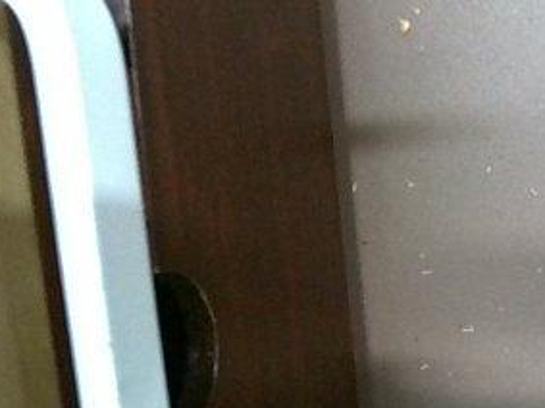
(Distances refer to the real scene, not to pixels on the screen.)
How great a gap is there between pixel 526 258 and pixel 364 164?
65mm

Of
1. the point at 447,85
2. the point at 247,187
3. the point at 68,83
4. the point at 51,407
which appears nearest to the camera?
the point at 68,83

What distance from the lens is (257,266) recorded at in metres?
0.207

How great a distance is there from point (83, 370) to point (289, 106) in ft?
0.407

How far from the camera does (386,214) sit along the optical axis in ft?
0.865

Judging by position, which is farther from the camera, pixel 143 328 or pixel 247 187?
pixel 247 187

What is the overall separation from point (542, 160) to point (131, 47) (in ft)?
0.454

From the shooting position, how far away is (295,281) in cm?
22.7

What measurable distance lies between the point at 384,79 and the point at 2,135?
147 mm

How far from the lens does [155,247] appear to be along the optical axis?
167 mm

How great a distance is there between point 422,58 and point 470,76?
0.018 meters

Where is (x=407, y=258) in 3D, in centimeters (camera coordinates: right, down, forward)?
(4.8, 1.9, 26.2)

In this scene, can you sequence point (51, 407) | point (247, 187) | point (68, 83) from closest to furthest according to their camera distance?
point (68, 83) → point (51, 407) → point (247, 187)

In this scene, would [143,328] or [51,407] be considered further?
[51,407]

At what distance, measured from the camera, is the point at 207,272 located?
0.185 metres

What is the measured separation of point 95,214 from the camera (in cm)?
11.8

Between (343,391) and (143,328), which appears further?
(343,391)

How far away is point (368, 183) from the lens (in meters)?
0.265

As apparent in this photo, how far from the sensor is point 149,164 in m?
0.167

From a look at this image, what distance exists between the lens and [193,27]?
184 mm

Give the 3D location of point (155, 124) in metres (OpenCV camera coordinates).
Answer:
(-0.025, -0.018, 0.170)

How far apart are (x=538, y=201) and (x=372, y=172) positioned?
5.9 centimetres

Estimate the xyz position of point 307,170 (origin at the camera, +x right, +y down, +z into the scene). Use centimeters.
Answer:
(1.2, -1.1, 23.7)
